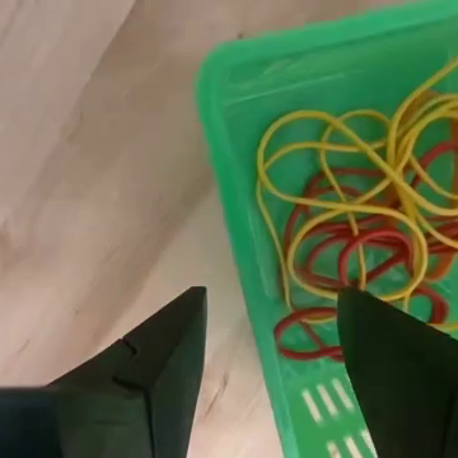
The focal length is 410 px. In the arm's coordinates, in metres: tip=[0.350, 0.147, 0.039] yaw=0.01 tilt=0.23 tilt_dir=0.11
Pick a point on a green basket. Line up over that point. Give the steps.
Green basket: at (349, 64)
Spot straight below the gripper: (240, 238)
Error right in the image ≈ 0.037 m
Error up in the image ≈ 0.062 m
Image right, in the arm's axes = (cos(yaw), sin(yaw)) = (cos(0.01), sin(0.01)) = (1.000, 0.010)
Image up, in the arm's axes = (-sin(yaw), cos(yaw)) = (-0.010, 1.000)
Move = error right · image right + error up · image up = 0.037 · (1.000, 0.010) + 0.062 · (-0.010, 1.000) = (0.036, 0.062) m
Target = tip + move = (0.350, 0.147) + (0.036, 0.062) = (0.386, 0.209) m
Length of the move = √(0.036² + 0.062²) = 0.072 m
Lined up before the move (within 0.02 m)? 0.072 ≥ 0.02, so no
